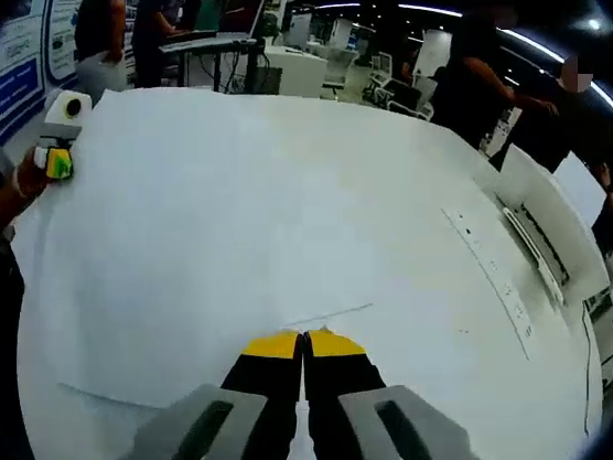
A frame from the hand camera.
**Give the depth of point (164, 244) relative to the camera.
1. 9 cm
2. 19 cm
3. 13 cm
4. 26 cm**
2. 19 cm

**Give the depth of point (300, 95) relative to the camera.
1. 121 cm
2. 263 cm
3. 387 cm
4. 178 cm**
4. 178 cm

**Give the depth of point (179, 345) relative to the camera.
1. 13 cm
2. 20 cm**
1. 13 cm

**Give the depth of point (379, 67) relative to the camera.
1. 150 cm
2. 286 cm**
2. 286 cm

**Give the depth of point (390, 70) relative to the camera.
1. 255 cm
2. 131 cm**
1. 255 cm

